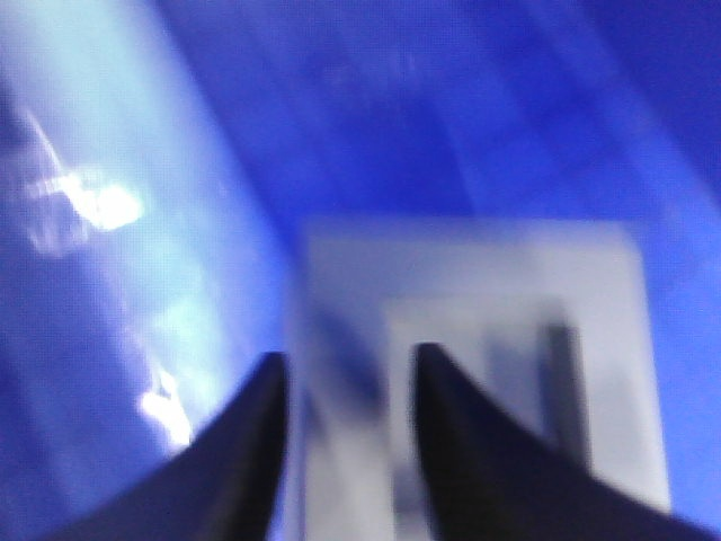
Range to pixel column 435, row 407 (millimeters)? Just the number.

110

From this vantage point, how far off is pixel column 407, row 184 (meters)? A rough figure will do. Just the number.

0.23

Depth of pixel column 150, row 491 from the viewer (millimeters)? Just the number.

69

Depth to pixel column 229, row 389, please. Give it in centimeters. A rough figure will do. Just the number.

20

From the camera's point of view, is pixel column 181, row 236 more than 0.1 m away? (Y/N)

Y

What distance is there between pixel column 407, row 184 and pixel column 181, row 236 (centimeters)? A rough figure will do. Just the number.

9

